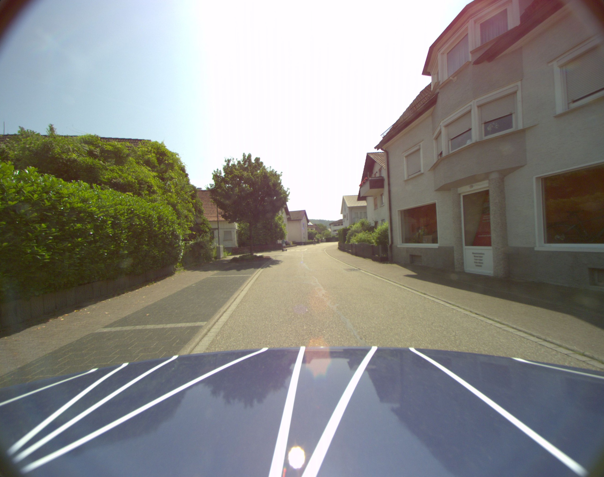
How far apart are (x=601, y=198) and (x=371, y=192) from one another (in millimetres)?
17473

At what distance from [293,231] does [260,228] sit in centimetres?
2361

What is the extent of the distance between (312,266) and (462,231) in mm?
7723

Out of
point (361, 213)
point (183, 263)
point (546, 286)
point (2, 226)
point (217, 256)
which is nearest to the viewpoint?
point (2, 226)

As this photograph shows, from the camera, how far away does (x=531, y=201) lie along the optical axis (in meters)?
5.63

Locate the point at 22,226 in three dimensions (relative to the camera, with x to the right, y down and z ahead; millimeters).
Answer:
(-4924, -251, 3715)

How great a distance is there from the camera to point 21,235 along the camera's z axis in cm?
382

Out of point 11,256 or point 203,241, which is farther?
point 203,241

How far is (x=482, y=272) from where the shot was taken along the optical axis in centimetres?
687

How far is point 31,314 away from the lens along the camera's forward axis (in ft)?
14.7

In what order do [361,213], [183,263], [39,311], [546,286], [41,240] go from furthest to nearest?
1. [361,213]
2. [183,263]
3. [546,286]
4. [39,311]
5. [41,240]

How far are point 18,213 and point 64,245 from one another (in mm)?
1023

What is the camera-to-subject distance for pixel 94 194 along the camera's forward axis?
582 centimetres

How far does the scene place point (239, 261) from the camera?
15381mm

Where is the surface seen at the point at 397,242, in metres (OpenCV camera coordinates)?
(5.02, 0.07, 11.27)

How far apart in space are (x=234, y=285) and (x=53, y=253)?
4594 mm

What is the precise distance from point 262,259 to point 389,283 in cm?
1101

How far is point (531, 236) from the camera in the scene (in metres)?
5.70

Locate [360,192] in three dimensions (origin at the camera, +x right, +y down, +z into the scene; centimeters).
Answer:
(756, -635, 2806)

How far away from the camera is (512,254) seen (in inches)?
240

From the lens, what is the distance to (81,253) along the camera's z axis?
4.95m

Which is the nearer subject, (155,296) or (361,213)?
(155,296)

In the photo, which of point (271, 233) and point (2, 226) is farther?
point (271, 233)
